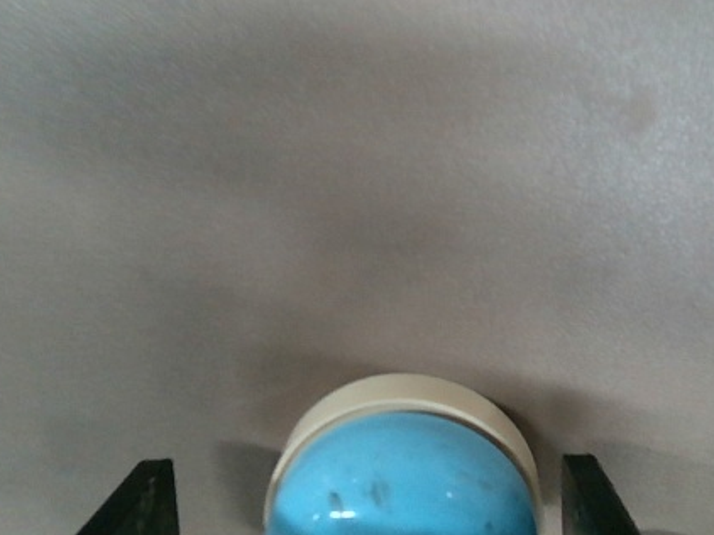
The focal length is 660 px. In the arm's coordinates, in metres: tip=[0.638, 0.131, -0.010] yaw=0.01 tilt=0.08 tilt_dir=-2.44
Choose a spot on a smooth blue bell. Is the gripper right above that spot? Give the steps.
Smooth blue bell: pixel (400, 507)
Spot straight below the gripper: (368, 467)
Offset right in the picture ≈ 0.011 m
Offset up in the picture ≈ 0.014 m, ignoring height (the point only appears below the landing spot because of the viewpoint)
Picture right, in the arm's axes = (cos(yaw), sin(yaw)) = (cos(0.01), sin(0.01)) = (1.000, 0.010)
Picture up, in the arm's axes = (-sin(yaw), cos(yaw)) = (-0.010, 1.000)
Move = offset right × picture right + offset up × picture up = 0.011 × (1.000, 0.010) + 0.014 × (-0.010, 1.000) = (0.011, 0.014) m
Goal = tip + move = (0.638, 0.131) + (0.011, 0.014) = (0.649, 0.145) m
Distance to move = √(0.011² + 0.014²) = 0.018 m
Lined up (within 0.02 m)? 0.018 < 0.02, so yes
